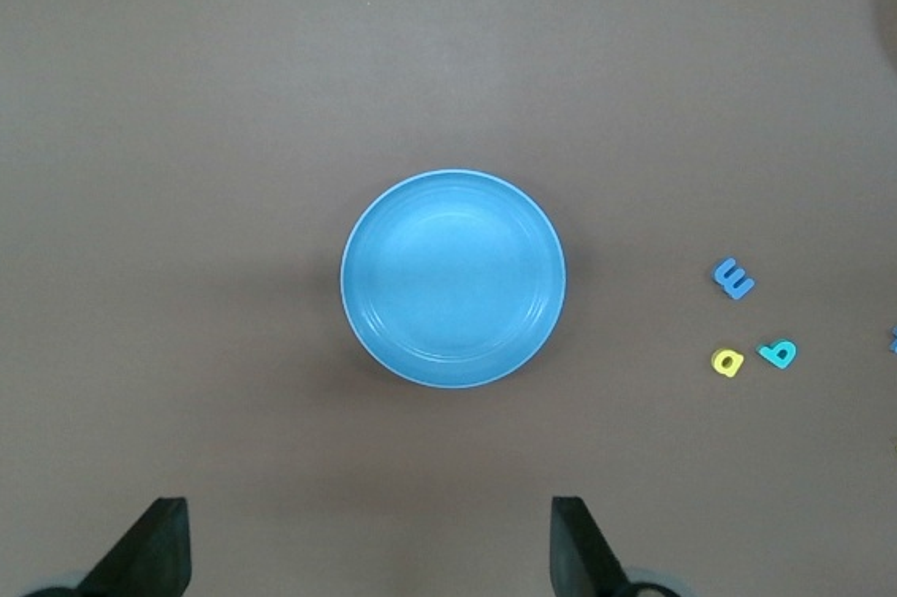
- How far is it from the fingertips to the blue plate near (x=452, y=277)?
- The blue plate near (x=452, y=277) lies roughly 40.4 cm from the fingertips.
